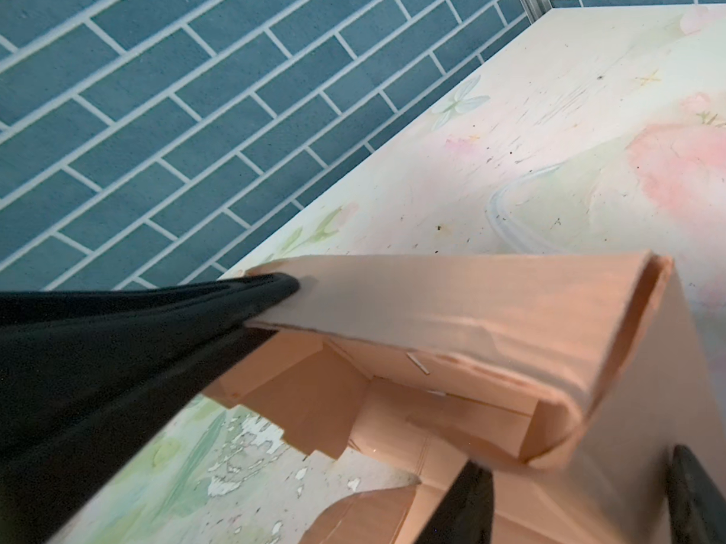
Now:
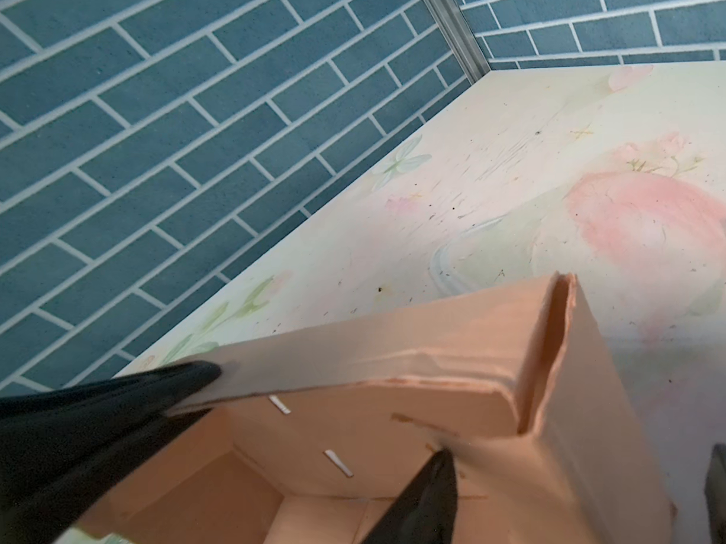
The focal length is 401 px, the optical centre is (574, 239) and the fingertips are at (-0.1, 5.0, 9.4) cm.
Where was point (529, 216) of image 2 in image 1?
[588, 166]
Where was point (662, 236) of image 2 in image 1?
out of view
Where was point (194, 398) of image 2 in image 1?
[271, 314]
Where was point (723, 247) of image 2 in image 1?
out of view
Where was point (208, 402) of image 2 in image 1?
[277, 325]
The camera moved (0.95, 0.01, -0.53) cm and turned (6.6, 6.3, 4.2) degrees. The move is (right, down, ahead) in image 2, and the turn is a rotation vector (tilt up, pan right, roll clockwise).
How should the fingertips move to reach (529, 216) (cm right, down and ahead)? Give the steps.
In image 1: (588, 166)
Lens distortion: small
Without the rotation = (588, 166) rotated by (-6.6, -6.3, -4.2) degrees = (540, 214)
Shift in x = 540 - 529 = 11 px
Pixels from centre = 540 - 574 = -34 px
Depth = (focal length × move right - pixels from centre × move ahead) / shift = (401 × 0.95 - (-34) × (-0.53)) / 11 = (380.95 - 18.02) / 11 = 362.93 / 11 = 33.0 cm
Right of the camera ≈ -3.6 cm
Down from the camera ≈ -1.7 cm
Offset = (right, down, depth) - fingertips = (-3.6, -1.7, 33.0) - (-0.1, 5.0, 9.4) = (-3.5, -6.7, 23.6) cm
Between the fingers? no
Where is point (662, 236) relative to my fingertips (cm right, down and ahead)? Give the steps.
In image 1: out of view, so can't triangulate
Depth by eye ≈ 24.9 cm
Right of the camera = (x - centre x) × depth / focal length = (662 - 574) × 24.9 / 401 = 5.5 cm
Down from the camera = (y - centre y) × depth / focal length = (236 - 239) × 24.9 / 401 = -0.2 cm
Offset = (right, down, depth) - fingertips = (5.5, -0.2, 24.9) - (-0.1, 5.0, 9.4) = (5.6, -5.2, 15.5) cm
Between the fingers? no
